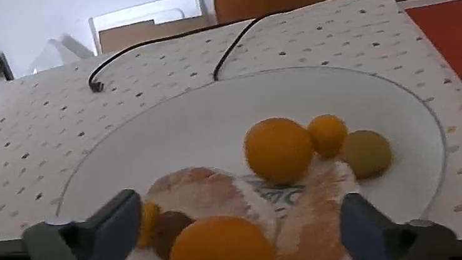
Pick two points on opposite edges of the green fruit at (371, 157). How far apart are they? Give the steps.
True span ≈ 2.9 cm
Opposite edges: (349, 132), (384, 172)
Apparent span = √((384 − 349)² + (172 − 132)²) = 53 px
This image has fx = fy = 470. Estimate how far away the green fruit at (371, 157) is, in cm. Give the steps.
Depth = focal length × true span / apparent span = 470 × 2.9 / 53 = 25.7 cm
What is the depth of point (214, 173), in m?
0.26
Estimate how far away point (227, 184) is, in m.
0.24
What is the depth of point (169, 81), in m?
0.45
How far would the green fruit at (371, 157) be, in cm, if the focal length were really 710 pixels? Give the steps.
Depth = focal length × true span / apparent span = 710 × 2.9 / 53 = 38.8 cm
